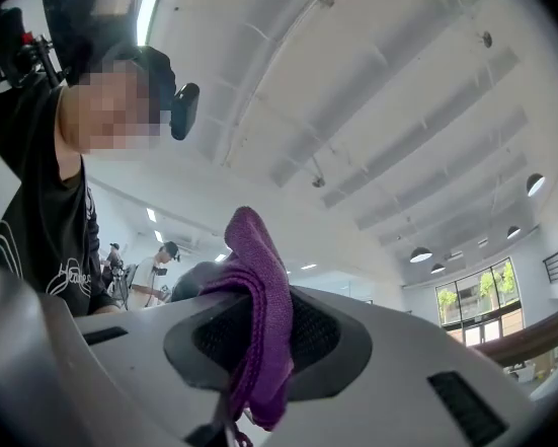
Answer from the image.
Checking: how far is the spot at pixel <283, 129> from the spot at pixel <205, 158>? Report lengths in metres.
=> 1.60 m
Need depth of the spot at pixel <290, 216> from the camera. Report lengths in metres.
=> 3.41 m
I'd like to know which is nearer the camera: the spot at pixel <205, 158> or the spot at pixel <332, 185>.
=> the spot at pixel <205, 158>
